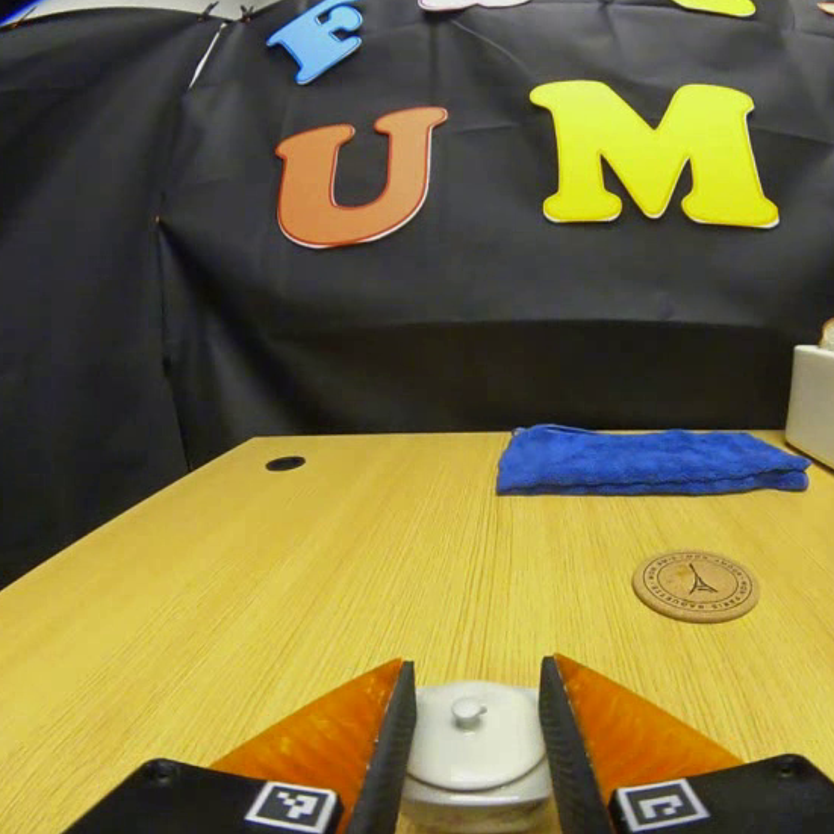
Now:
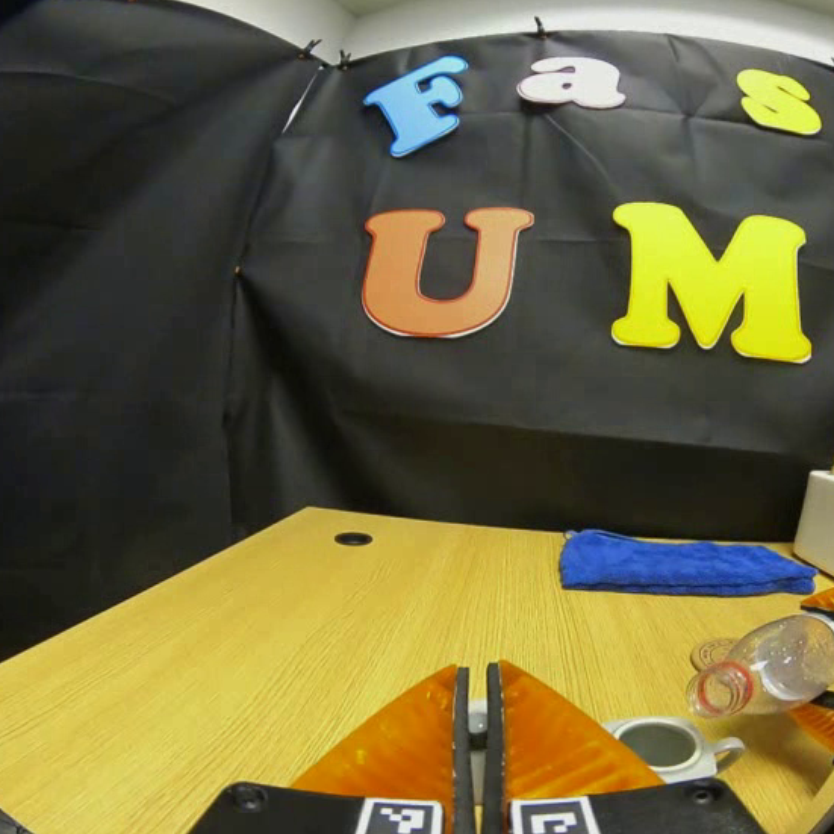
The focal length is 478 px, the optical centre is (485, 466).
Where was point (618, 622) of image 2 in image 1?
[552, 533]
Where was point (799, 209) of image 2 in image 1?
[743, 79]
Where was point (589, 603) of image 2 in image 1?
[522, 510]
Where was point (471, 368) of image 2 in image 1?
[396, 268]
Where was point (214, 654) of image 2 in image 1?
[108, 598]
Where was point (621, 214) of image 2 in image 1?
[539, 94]
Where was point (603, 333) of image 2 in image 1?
[534, 213]
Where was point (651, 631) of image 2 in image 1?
[593, 543]
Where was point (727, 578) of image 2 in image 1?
[695, 473]
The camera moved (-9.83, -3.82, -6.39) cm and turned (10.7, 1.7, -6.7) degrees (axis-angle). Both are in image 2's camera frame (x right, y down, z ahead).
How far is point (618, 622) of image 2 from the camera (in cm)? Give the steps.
Match in image 1: (552, 533)
Lens distortion: too large to triangulate
Estimated depth ≈ 43.8 cm
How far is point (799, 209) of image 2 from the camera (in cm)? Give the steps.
Match in image 1: (743, 79)
Lens distortion: too large to triangulate
Estimated depth ≈ 60.3 cm
